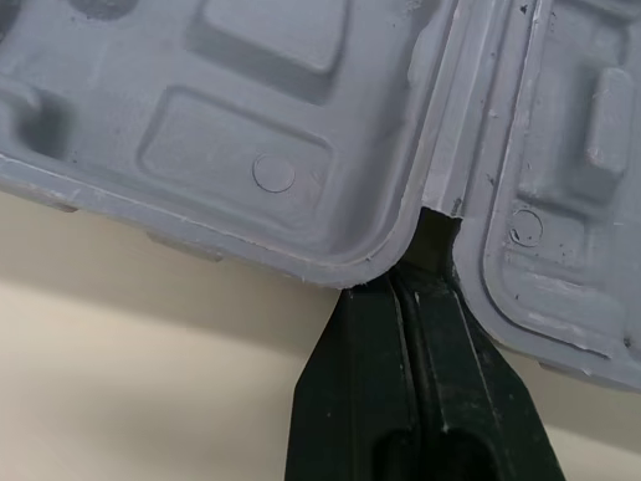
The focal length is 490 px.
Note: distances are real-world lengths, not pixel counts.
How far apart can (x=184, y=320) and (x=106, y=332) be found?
0.054 ft

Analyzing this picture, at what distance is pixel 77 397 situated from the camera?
0.102m

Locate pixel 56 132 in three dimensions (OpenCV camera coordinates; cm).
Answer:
(-4.5, -1.8, 8.5)

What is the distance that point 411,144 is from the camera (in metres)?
0.086

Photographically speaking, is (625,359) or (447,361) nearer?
(447,361)

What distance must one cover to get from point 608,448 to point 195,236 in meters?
0.101

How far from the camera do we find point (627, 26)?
4.44 inches

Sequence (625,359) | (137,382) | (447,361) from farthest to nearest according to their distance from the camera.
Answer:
(137,382) → (625,359) → (447,361)

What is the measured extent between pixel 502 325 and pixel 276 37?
0.070m

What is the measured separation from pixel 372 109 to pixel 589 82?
5.3cm

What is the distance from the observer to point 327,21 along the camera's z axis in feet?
0.331

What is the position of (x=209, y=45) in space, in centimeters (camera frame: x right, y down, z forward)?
(-2.2, -3.9, 9.7)

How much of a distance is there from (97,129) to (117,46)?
0.058 ft

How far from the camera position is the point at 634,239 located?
103 millimetres

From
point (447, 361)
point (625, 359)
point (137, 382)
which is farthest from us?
point (137, 382)

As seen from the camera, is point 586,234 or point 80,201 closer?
point 80,201

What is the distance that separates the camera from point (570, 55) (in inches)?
4.24

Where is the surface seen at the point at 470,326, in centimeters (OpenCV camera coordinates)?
(2.1, 1.2, 6.9)

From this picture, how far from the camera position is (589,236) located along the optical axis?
0.100 metres

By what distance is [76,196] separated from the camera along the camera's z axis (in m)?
0.073

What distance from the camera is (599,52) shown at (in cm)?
11.0

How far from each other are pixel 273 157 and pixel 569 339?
6.3 cm
